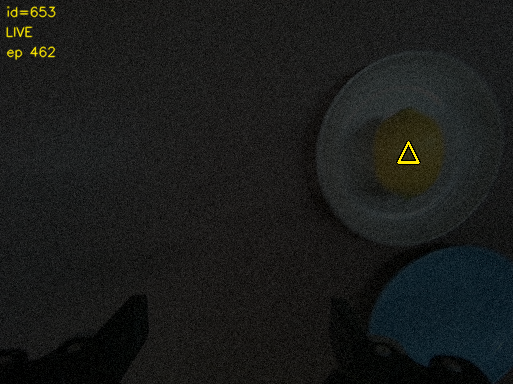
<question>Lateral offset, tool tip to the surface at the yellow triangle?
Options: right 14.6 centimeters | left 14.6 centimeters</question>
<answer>right 14.6 centimeters</answer>
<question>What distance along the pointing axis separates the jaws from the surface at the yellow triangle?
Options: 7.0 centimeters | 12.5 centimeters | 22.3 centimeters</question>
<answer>12.5 centimeters</answer>
